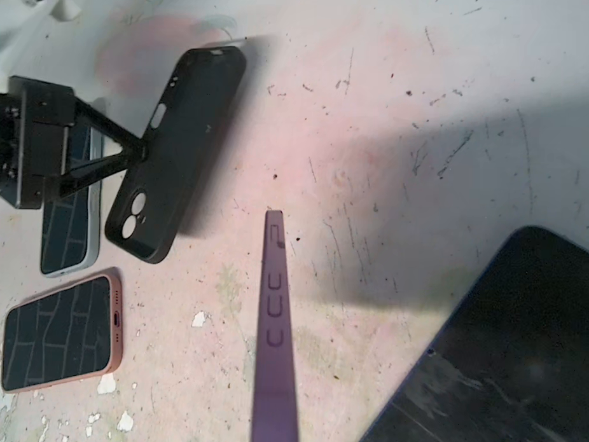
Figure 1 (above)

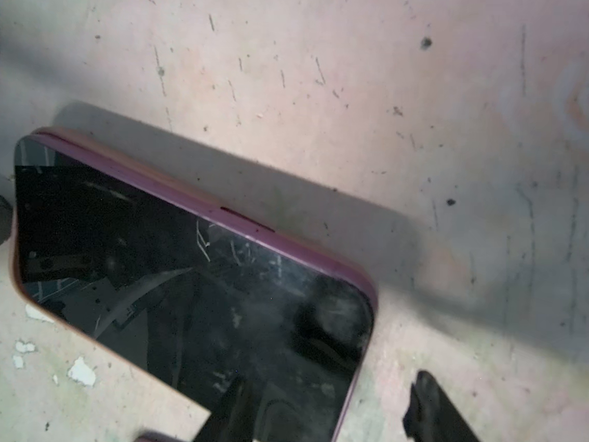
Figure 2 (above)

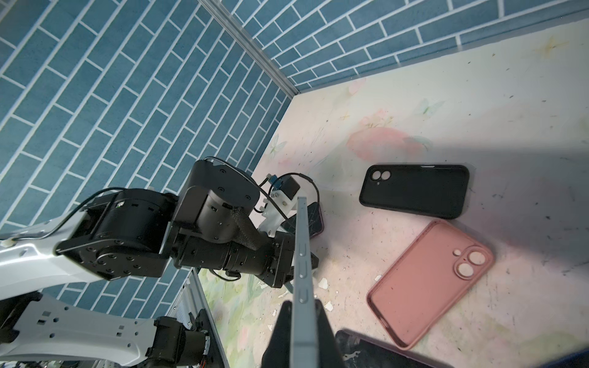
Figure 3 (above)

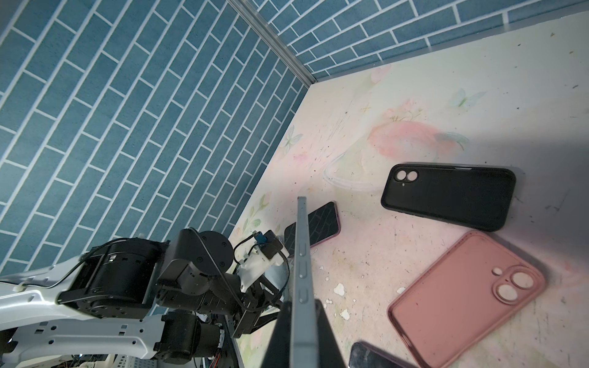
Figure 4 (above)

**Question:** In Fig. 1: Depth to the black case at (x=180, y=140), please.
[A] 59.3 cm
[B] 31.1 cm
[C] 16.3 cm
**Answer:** [B] 31.1 cm

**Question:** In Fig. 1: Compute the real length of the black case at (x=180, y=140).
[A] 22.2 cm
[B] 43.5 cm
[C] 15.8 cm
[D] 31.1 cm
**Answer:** [C] 15.8 cm

